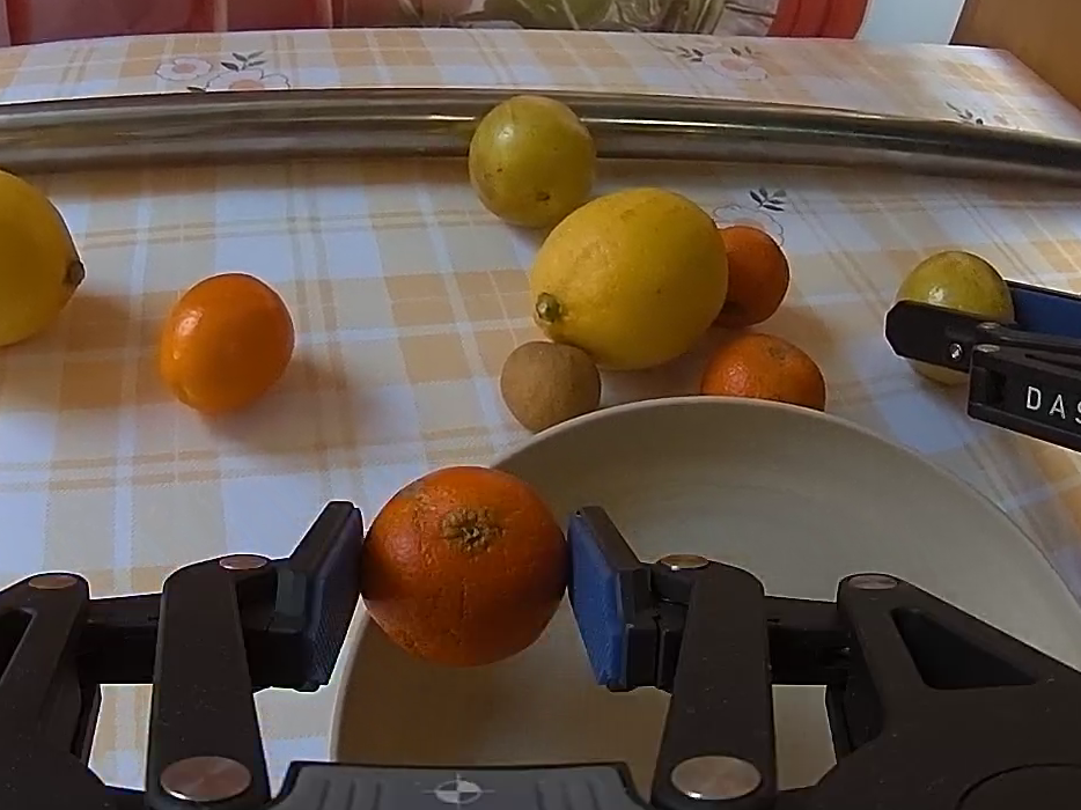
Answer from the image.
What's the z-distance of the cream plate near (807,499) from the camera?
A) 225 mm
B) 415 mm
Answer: A
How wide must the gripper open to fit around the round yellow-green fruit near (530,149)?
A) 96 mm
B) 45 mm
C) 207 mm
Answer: B
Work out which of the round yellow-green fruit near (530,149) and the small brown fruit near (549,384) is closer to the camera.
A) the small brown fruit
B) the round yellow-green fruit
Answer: A
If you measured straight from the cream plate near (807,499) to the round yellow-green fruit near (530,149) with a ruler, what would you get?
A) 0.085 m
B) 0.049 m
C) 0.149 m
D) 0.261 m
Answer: C
